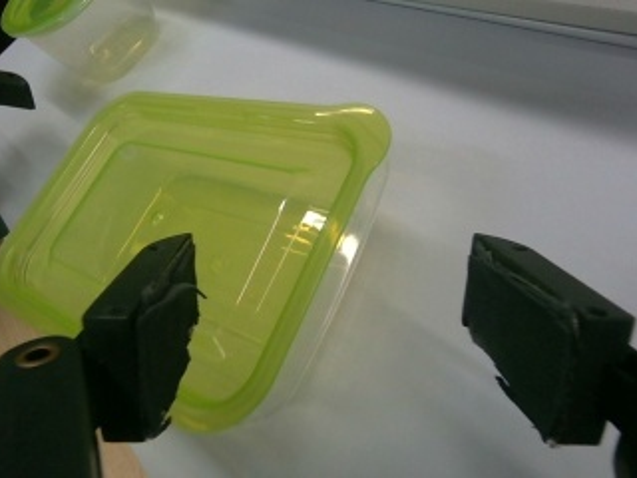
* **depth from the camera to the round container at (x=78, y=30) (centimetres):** 27.3
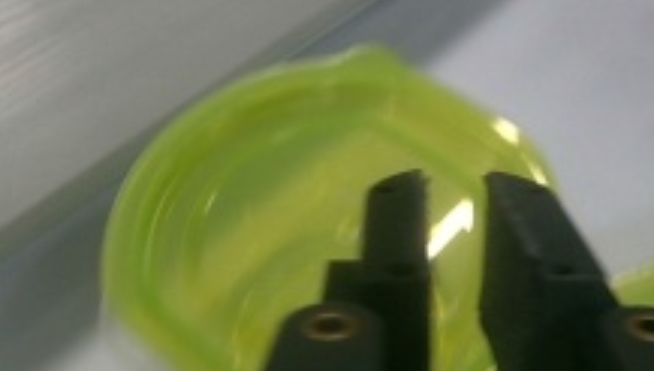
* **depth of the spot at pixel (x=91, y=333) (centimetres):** 20.6
